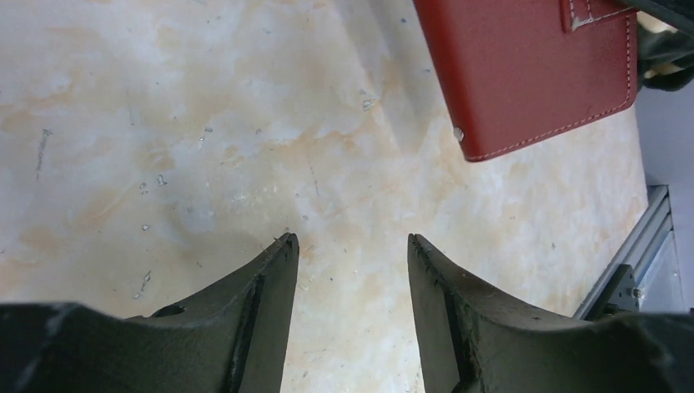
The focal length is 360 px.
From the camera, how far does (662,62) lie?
0.447 m

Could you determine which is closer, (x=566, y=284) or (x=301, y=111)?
(x=301, y=111)

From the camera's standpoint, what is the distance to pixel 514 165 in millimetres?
295

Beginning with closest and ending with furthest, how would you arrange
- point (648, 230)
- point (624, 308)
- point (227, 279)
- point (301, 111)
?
point (227, 279)
point (301, 111)
point (624, 308)
point (648, 230)

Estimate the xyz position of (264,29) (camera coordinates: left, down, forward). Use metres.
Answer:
(0.039, -0.078, 0.168)

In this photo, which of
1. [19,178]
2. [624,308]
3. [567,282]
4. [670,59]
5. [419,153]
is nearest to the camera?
[19,178]

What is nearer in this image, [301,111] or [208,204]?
[208,204]

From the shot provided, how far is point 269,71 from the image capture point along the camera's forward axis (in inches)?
6.68

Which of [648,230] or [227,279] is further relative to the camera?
[648,230]

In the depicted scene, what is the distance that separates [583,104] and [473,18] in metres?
0.064

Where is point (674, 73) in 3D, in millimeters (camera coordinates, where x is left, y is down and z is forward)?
(-435, -164, 467)

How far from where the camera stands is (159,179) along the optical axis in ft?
0.466

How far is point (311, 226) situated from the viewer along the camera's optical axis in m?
0.182

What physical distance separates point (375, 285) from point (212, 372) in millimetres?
153

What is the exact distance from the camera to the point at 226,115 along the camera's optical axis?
0.157 m

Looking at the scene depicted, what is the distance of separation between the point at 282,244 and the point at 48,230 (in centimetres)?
7.9

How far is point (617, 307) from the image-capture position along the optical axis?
393 mm

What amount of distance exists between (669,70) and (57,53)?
2.095 ft

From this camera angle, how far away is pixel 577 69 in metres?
0.154

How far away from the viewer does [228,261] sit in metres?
0.158

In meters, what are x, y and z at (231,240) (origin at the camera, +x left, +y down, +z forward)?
(0.051, 0.019, 0.158)

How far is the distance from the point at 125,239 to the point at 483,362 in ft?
0.425
